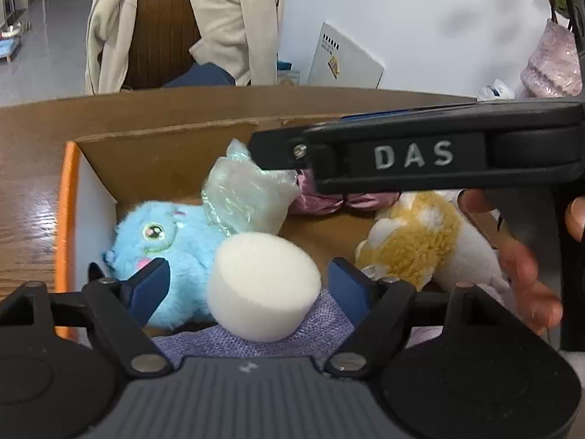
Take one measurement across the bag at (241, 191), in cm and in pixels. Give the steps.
True size ≈ 5.6 cm
Opposite edges: (209, 173), (285, 217)
Size in pixels = √((285 - 209)² + (217 - 173)²) = 88 px
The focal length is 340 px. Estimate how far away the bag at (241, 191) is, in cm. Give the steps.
Distance = focal length × true size / size in pixels = 340 × 5.6 / 88 = 21.6 cm
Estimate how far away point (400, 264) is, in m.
0.195
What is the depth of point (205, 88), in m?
0.400
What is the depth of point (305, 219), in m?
0.272
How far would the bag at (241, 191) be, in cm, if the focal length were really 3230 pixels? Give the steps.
Distance = focal length × true size / size in pixels = 3230 × 5.6 / 88 = 205.5 cm
